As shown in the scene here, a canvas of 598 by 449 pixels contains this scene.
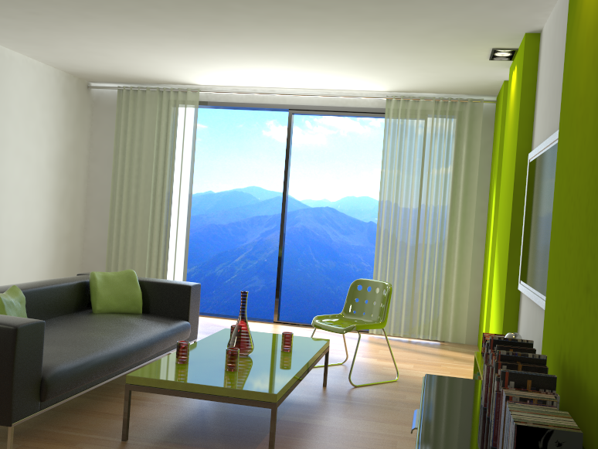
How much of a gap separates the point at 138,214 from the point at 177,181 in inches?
23.3

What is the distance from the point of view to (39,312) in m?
4.75

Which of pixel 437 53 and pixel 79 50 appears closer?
pixel 437 53

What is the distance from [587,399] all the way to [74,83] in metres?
6.95

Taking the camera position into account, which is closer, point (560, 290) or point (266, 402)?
point (560, 290)

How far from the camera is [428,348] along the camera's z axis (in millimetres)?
6880

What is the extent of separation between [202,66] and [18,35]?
167cm

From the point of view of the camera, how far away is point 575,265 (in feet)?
8.10

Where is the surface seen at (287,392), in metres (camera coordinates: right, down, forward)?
(-0.06, 0.90, 3.65)

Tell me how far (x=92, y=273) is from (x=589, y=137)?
13.2 feet

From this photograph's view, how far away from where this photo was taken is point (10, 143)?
22.0 feet

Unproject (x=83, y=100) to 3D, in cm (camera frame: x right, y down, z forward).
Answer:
(-251, -144, 800)

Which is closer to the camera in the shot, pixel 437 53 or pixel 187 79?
pixel 437 53

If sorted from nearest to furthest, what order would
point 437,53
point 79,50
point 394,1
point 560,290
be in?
point 560,290 → point 394,1 → point 437,53 → point 79,50

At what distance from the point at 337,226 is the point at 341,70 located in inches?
296

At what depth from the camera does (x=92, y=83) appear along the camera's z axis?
8.14 m

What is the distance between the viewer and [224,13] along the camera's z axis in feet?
16.0

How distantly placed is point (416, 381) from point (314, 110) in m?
3.48

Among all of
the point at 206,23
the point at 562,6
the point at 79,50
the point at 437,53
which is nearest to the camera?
the point at 562,6

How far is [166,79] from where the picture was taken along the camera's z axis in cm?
760

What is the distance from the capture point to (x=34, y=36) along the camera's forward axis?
6.01m

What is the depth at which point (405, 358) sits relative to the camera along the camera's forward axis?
6.31 m

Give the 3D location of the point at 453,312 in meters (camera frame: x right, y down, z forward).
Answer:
(1.63, 0.93, 7.20)
